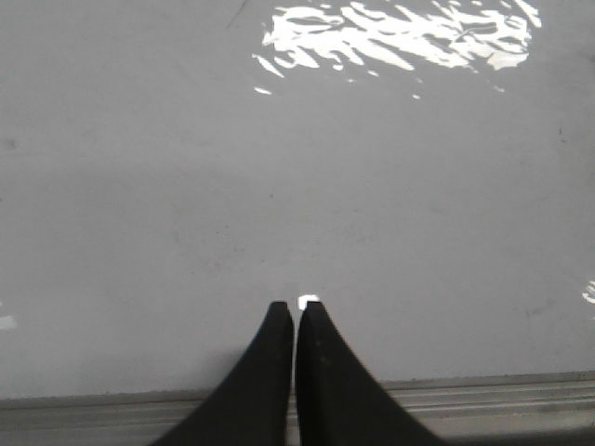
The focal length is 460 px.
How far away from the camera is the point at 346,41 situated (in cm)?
16.4

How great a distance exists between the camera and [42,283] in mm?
146

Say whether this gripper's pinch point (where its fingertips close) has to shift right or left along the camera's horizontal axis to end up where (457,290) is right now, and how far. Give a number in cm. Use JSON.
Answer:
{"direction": "right", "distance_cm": 5.5}

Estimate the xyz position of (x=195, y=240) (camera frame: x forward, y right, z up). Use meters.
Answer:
(0.152, -0.034, -0.012)

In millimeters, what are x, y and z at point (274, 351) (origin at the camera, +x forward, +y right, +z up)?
(87, -4, -28)

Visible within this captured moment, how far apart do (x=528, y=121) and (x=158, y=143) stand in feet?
0.426

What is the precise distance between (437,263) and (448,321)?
2.0cm

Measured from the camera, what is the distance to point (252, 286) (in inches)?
5.98

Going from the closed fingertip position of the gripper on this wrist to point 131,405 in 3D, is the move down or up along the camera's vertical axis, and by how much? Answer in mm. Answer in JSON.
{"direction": "down", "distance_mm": 29}

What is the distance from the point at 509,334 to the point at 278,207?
9.0cm

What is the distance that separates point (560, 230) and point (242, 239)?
111 mm

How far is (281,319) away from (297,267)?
0.053 m

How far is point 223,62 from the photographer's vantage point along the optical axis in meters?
0.159

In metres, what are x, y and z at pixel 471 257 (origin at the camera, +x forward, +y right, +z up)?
(0.159, 0.060, -0.018)

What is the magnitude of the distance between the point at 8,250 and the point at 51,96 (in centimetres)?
5.2

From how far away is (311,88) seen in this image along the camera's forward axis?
0.160 metres

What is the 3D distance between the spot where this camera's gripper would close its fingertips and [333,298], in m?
0.039

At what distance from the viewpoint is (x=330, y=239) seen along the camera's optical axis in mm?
156

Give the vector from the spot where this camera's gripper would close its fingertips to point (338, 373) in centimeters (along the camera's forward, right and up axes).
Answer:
(-3.6, 0.8, 0.4)

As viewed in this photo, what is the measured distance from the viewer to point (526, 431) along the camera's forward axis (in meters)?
0.148

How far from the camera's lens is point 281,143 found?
0.517ft

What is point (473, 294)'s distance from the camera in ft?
0.517
